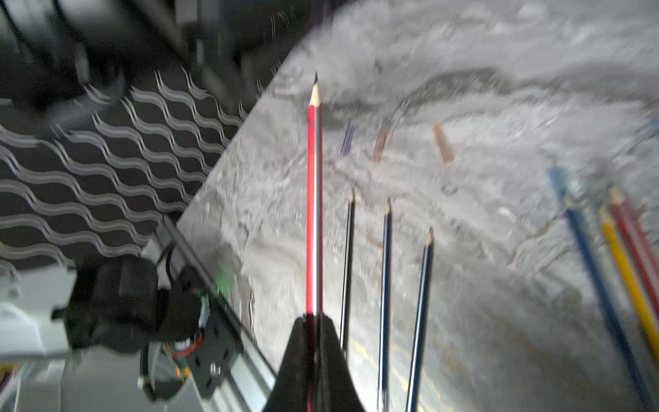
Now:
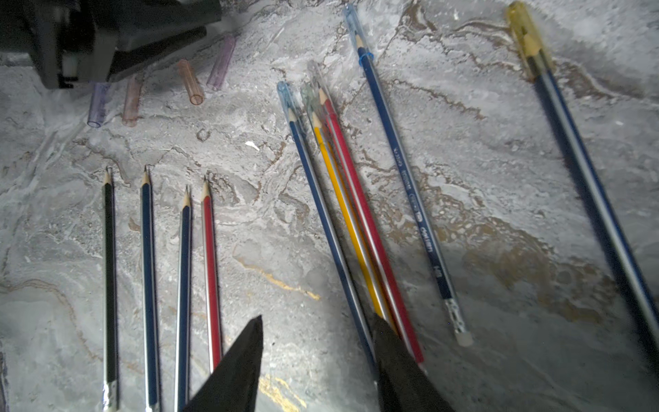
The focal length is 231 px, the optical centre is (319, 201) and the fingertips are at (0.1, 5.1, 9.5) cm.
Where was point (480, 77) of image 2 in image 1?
out of view
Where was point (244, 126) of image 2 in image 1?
[498, 194]
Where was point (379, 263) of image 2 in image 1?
out of view
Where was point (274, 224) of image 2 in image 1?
[530, 293]
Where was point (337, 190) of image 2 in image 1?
[634, 291]
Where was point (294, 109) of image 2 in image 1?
[570, 196]
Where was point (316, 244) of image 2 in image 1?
[590, 333]
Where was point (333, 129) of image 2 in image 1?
[631, 231]
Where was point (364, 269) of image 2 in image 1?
out of view
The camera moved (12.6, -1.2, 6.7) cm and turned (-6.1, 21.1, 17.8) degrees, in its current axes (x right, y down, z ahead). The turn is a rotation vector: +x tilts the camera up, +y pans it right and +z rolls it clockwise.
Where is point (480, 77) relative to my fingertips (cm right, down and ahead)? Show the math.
Match in image 1: out of view, so can't triangulate
Depth ≈ 13.6 cm
Right of the camera ≈ 9.6 cm
Down from the camera ≈ -6.8 cm
From the fingertips = (right, down, depth) - fingertips = (9.6, -6.8, 13.6) - (0.1, 5.1, 9.5) = (9.5, -11.9, 4.1) cm
Between the fingers? no
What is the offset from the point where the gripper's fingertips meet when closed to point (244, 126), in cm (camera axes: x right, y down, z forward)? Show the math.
Match in image 1: (498, 194)
Lens distortion: small
With the camera's turn undone = (498, 194) rotated by (6.1, -21.1, -17.8) degrees = (379, 138)
Disparity in x = 379 - 244 = 135 px
Pixels from centre = 379 - 319 = 60 px
Depth = (focal length × move right - pixels from centre × move ahead) / disparity = (231 × 12.6 - 60 × 6.7) / 135 = (2910.6 - 402) / 135 = 2508.6 / 135 = 18.6 cm
Right of the camera ≈ -6.0 cm
Down from the camera ≈ -5.6 cm
From the fingertips = (right, down, depth) - fingertips = (-6.0, -5.6, 18.6) - (0.1, 5.1, 9.5) = (-6.1, -10.7, 9.1) cm
Between the fingers? no
